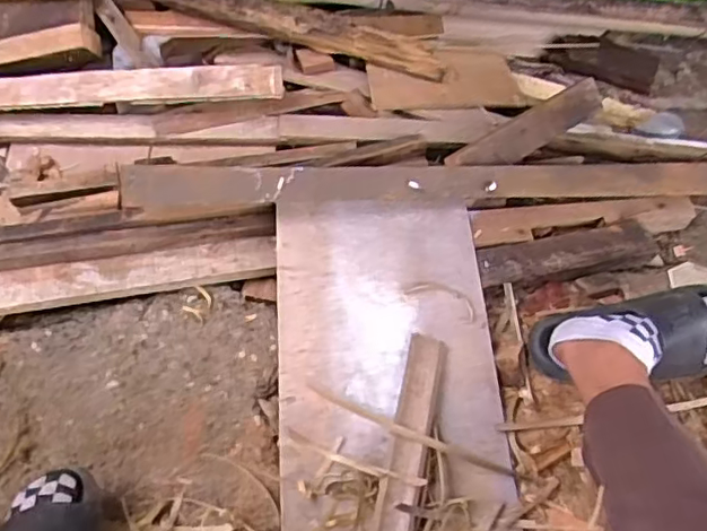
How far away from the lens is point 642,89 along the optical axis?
1.198 meters

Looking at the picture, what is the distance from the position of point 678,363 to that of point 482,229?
0.312m

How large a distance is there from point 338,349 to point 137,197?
33.5 cm

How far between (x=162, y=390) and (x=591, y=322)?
557 millimetres

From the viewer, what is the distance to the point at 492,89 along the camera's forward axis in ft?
3.858

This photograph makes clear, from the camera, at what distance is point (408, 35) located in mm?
1193

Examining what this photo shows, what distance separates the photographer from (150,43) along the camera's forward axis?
110.8 centimetres

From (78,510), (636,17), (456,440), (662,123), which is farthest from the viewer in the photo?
(636,17)

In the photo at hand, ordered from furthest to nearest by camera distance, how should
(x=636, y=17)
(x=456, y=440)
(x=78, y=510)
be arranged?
(x=636, y=17)
(x=456, y=440)
(x=78, y=510)

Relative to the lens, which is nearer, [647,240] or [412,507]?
[412,507]

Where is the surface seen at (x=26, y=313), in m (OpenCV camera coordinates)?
(-0.457, 0.067, 0.942)

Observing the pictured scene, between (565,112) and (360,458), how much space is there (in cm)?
61.5

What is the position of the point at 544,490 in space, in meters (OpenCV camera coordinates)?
(0.231, 0.272, 0.814)

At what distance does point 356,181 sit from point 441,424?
353 millimetres

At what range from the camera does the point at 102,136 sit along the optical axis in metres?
1.095

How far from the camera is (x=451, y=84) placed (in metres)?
1.180

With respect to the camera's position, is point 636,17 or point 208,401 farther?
point 636,17

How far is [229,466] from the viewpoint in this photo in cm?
81.1

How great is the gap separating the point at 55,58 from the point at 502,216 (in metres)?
0.751

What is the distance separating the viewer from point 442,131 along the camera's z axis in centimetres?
109.8

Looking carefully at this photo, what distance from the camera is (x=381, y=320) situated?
889 mm

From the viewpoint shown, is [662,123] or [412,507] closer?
[412,507]

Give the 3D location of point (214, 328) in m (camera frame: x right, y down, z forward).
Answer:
(-0.192, 0.086, 0.929)
